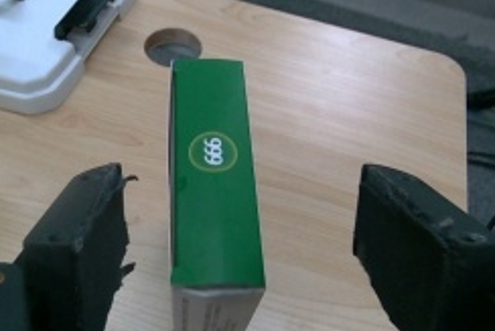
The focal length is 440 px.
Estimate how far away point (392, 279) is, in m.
0.085
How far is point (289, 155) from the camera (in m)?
0.322
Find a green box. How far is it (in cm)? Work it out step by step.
Location: (218, 258)
Opposite edges: (172, 216), (257, 215)
Size in the image = sqrt((257 - 172)**2 + (216 - 215)**2) = 85 px
Real size ~ 2.6 cm
Distance from the camera = focal length * real size / size in the image = 440 * 2.6 / 85 = 13.5 cm
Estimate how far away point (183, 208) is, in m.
0.133
